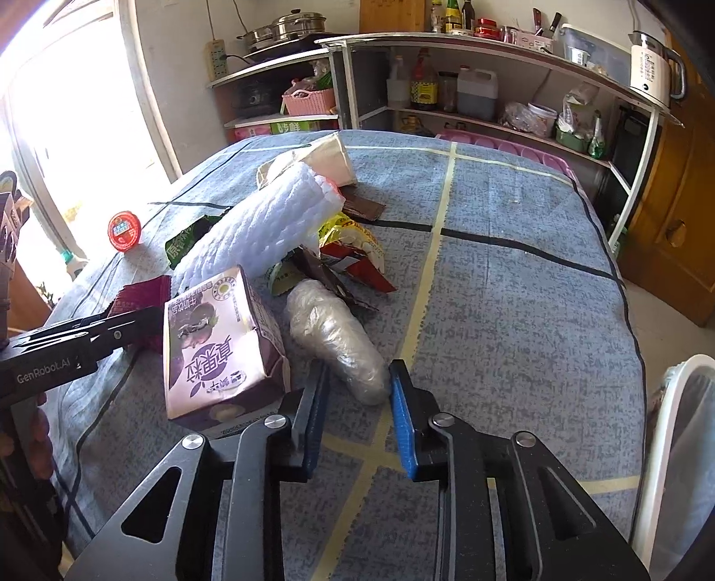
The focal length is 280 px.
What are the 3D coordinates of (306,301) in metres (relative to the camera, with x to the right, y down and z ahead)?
(-0.024, 0.000, 0.132)

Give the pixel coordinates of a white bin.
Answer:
(679, 447)

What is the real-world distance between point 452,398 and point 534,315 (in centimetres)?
7.2

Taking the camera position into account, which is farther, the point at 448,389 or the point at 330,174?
the point at 330,174

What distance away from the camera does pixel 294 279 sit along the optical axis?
0.166 metres

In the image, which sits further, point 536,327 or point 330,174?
point 330,174

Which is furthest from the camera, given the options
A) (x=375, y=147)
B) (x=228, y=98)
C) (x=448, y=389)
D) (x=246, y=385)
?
(x=228, y=98)

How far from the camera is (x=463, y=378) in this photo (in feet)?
0.394

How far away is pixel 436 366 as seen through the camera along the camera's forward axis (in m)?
0.126

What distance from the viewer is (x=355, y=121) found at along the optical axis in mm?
832

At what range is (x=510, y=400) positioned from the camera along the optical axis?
0.109 m

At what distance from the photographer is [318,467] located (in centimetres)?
10.2

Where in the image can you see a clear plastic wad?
[335, 335]

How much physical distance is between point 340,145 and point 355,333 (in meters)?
0.160

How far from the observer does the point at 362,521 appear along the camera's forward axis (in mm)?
85

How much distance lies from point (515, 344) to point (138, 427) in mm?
220

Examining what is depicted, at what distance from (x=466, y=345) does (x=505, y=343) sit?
0.022m

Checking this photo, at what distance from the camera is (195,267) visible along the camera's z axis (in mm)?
139

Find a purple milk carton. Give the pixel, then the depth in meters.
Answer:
[214, 339], 0.108 meters

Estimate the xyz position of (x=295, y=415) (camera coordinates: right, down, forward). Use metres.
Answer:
(-0.019, 0.036, 0.080)
